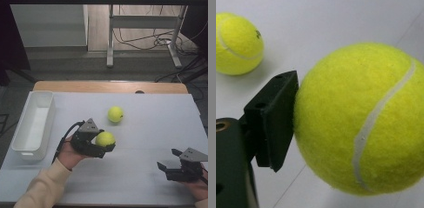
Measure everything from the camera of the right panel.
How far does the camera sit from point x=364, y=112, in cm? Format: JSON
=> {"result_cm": 7.3}
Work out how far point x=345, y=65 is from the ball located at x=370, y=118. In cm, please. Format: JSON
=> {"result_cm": 2.4}
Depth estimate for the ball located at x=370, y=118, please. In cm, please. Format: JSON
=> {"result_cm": 7.2}
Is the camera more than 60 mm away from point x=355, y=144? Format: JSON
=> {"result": true}
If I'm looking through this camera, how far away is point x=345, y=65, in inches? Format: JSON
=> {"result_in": 3.2}
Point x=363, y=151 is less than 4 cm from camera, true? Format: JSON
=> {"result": false}
